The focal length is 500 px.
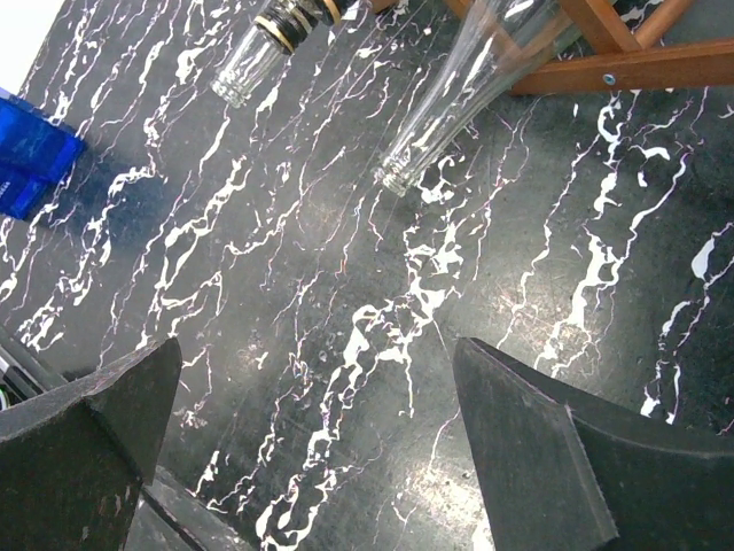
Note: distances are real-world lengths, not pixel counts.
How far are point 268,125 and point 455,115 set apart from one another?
0.211 meters

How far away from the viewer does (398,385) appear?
14.84 inches

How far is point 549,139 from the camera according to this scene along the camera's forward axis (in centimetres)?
37.9

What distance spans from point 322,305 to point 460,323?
112mm

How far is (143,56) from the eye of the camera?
54.2 cm

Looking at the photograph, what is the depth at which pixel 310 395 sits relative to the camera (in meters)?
0.397

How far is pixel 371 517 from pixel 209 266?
256 millimetres

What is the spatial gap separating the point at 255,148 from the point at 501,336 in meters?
0.279

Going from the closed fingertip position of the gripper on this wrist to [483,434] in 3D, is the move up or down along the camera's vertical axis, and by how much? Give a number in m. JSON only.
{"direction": "down", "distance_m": 0.019}

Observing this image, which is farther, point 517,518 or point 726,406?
point 726,406

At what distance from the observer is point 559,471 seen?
0.087 metres

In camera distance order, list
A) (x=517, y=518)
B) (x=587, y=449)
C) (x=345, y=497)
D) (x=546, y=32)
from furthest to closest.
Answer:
(x=345, y=497), (x=546, y=32), (x=517, y=518), (x=587, y=449)

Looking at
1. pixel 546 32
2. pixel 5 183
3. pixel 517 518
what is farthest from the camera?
pixel 5 183

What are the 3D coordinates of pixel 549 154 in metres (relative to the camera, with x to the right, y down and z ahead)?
(0.133, -0.088, 0.377)

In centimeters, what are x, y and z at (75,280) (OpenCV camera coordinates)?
(-31.5, 0.5, 50.9)

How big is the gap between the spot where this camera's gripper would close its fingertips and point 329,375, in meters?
0.255

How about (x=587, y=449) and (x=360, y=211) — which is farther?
(x=360, y=211)

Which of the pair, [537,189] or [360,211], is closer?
[537,189]

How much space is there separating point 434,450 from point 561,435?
291mm

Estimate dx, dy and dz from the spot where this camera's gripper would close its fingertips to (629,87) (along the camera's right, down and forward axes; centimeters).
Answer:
(15.2, -11.8, 12.4)

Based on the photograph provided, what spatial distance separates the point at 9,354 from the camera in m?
0.522

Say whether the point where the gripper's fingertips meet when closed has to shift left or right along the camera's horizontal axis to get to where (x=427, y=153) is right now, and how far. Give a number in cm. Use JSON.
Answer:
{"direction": "right", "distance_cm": 5.4}

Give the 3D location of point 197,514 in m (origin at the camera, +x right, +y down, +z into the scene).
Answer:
(-0.144, 0.204, 0.409)

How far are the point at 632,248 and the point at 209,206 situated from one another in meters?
0.354

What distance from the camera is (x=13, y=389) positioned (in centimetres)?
50.6

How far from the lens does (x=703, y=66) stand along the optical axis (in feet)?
0.762

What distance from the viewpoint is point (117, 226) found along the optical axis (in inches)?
19.81
